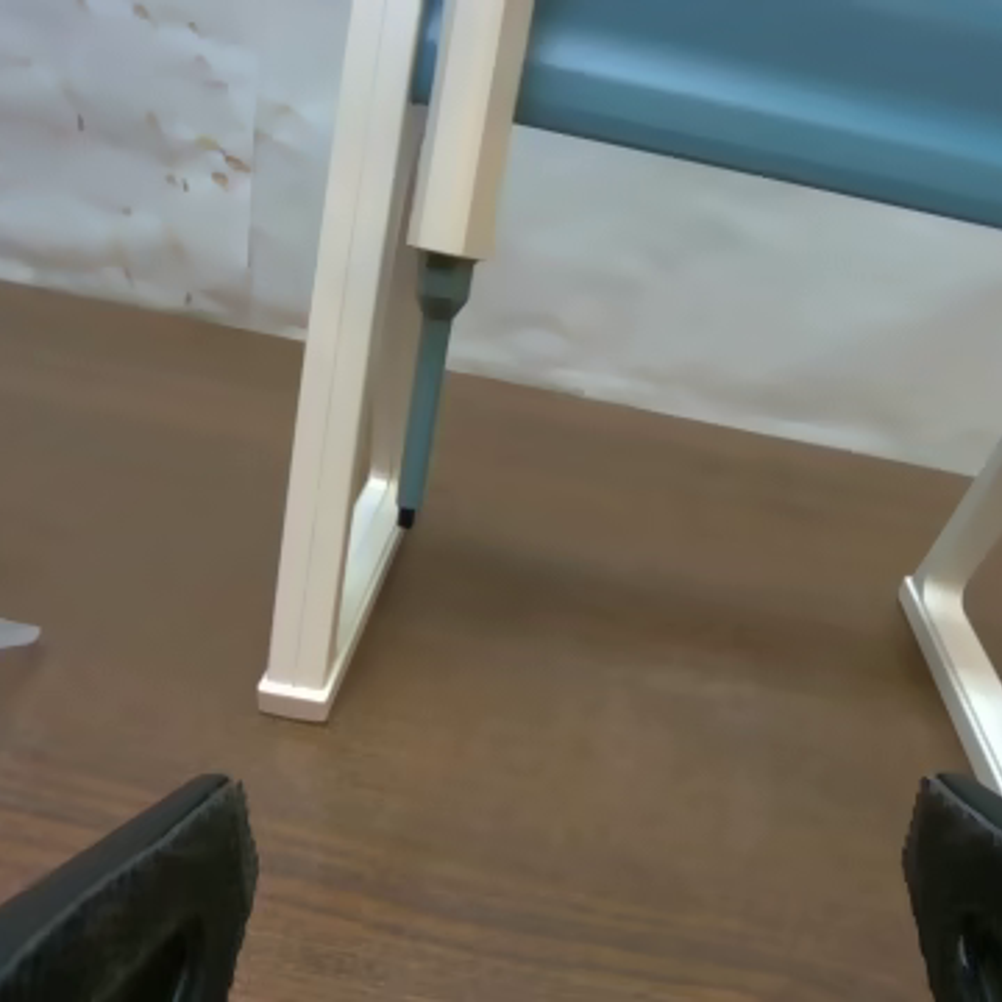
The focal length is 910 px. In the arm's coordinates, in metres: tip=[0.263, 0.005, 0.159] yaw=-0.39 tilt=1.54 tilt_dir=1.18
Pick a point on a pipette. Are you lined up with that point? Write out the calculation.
Pipette: at (438, 265)
Where the gripper would land if it went straight down: below the picture
Offset right in the picture: about -0.045 m
Offset up in the picture: about 0.188 m
Picture right, in the arm's axes = (cos(yaw), sin(yaw)) = (cos(-0.39), sin(-0.39)) = (0.925, -0.380)
Picture up, in the arm's axes = (-sin(yaw), cos(yaw)) = (0.380, 0.925)
Move = offset right * picture right + offset up * picture up = -0.045 * (0.925, -0.380) + 0.188 * (0.380, 0.925) = (0.030, 0.191) m
New position = tip + move = (0.263, 0.005) + (0.030, 0.191) = (0.293, 0.196) m
Length of the move = sqrt(0.030^2 + 0.191^2) = 0.193 m
Lined up (within 0.02 m)? 0.193 >= 0.02, so no
